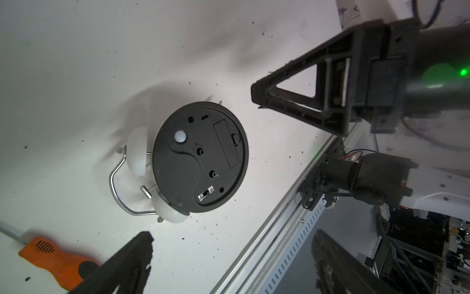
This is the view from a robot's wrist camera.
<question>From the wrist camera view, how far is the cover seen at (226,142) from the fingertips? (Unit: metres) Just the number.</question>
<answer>0.113</answer>
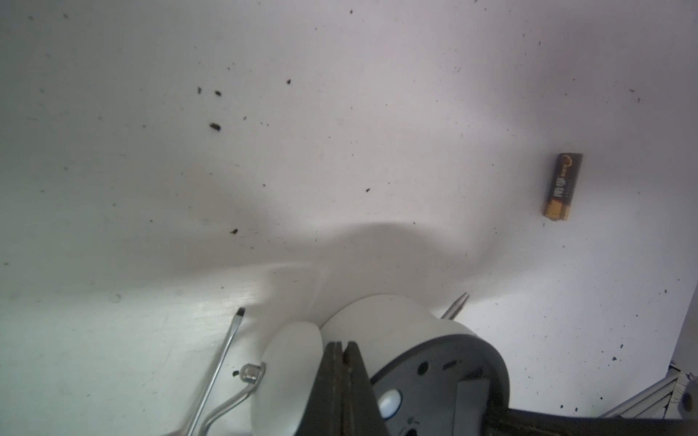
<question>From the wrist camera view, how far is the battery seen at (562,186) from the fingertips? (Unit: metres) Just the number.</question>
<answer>0.206</answer>
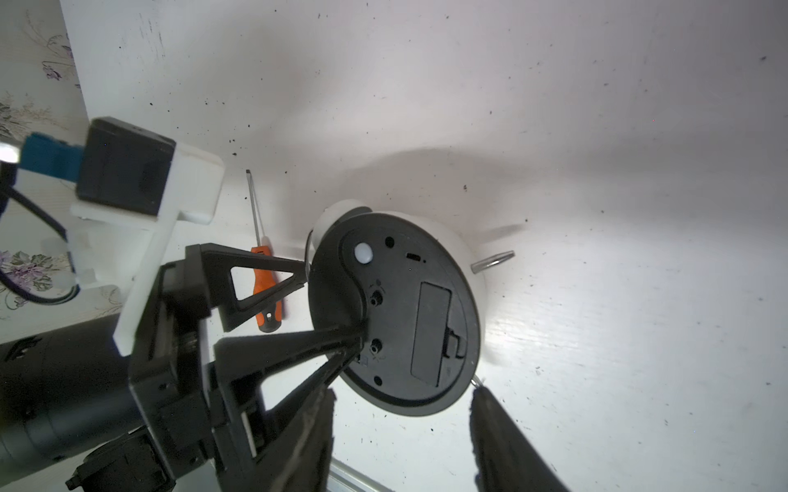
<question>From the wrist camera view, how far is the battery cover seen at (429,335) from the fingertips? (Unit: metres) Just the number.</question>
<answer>0.058</answer>
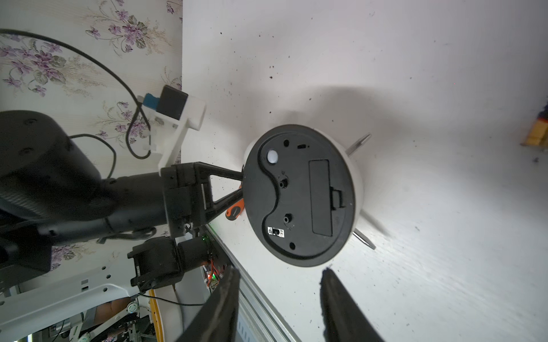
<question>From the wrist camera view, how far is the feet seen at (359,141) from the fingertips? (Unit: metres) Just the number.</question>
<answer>0.139</answer>
